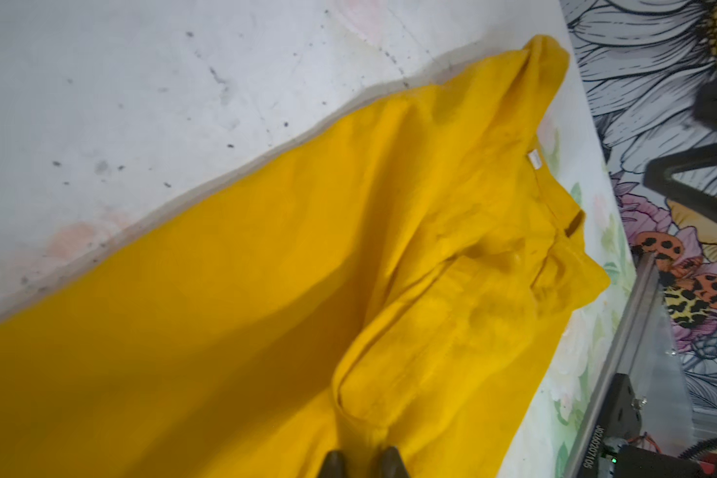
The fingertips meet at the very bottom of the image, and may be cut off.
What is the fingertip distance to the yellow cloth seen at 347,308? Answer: 2.5 in
